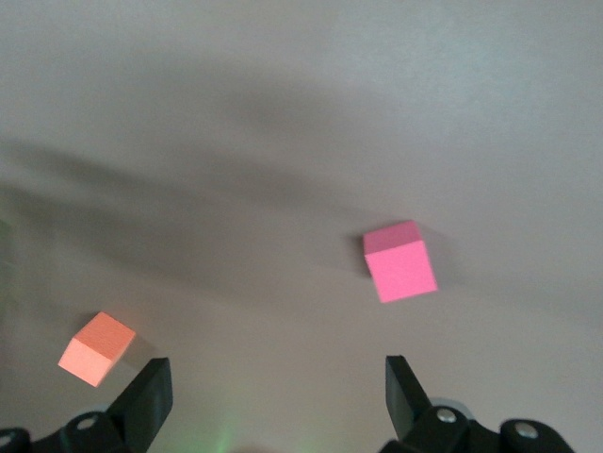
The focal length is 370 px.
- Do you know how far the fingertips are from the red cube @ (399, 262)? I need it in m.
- The red cube @ (399, 262) is 0.236 meters away.
